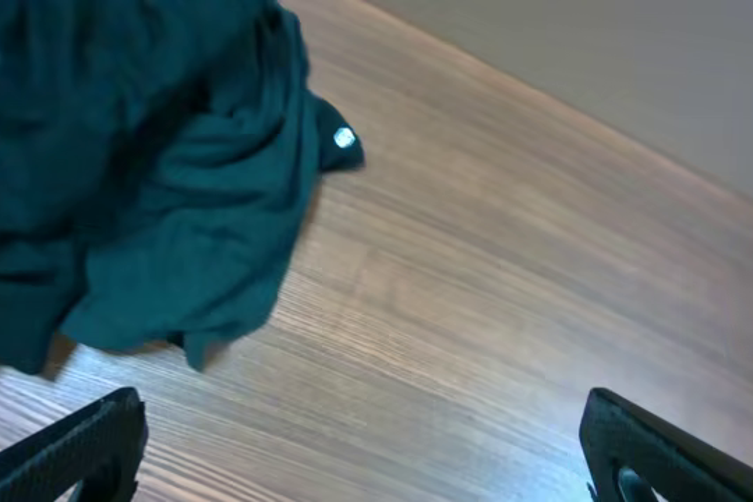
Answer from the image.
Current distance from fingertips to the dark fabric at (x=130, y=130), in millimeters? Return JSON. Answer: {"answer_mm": 291}
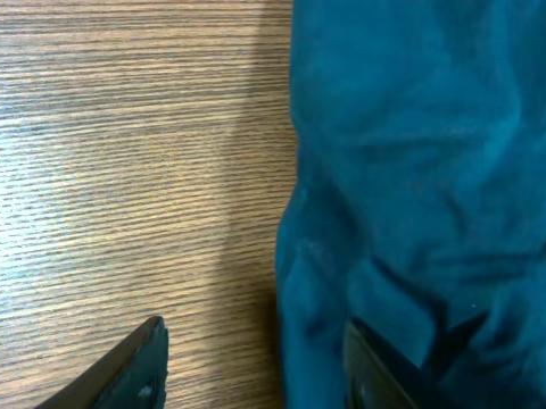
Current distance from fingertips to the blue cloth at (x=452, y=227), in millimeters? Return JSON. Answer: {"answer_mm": 122}
